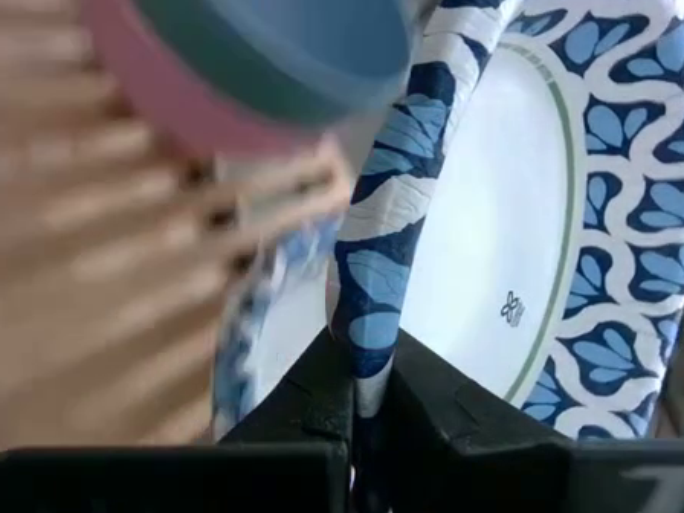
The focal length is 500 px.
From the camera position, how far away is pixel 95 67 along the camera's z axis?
0.806 ft

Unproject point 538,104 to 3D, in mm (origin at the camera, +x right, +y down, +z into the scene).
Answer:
(65, -50, 167)

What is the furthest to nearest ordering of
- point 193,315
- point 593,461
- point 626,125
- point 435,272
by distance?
1. point 193,315
2. point 626,125
3. point 435,272
4. point 593,461

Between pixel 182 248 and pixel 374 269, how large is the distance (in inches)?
7.38

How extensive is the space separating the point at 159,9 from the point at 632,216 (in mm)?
187

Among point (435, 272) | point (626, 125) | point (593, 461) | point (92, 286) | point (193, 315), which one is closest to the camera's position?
point (593, 461)

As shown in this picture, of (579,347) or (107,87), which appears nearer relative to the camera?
(579,347)

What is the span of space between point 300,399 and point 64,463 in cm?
3.8

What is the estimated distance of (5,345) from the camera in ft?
0.59

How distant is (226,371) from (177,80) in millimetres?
116

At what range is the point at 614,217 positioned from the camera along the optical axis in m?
0.19

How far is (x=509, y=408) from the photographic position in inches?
2.69

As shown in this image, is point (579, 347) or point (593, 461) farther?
point (579, 347)

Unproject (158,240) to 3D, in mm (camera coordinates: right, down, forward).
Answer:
(-90, -8, 238)

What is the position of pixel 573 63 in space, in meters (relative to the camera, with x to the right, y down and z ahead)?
(0.075, -0.063, 0.163)

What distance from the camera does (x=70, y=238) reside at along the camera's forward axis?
20.9cm

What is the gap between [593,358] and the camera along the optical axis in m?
0.19

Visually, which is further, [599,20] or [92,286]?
[92,286]

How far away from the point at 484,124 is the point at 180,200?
0.16m

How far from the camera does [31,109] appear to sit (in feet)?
0.71

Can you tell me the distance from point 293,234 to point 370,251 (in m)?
0.16

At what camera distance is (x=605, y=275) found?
190 millimetres

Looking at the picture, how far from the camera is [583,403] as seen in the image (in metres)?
0.18
